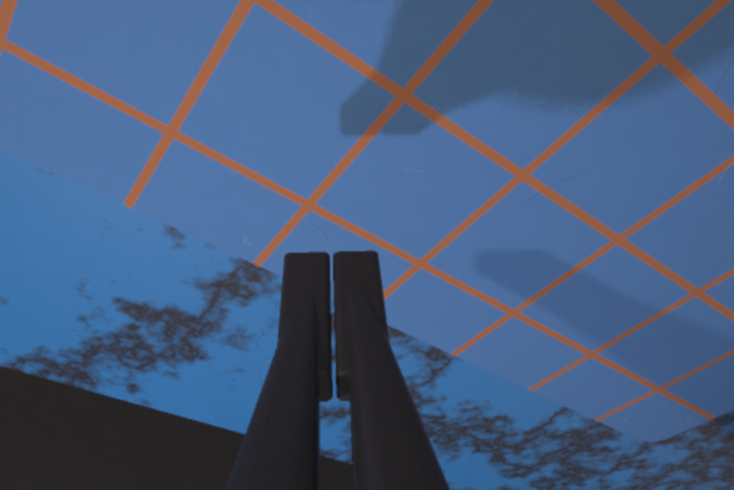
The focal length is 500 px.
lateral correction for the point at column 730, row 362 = right
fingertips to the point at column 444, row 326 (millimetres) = 99
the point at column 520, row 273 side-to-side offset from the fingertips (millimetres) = right 68
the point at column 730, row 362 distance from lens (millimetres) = 211
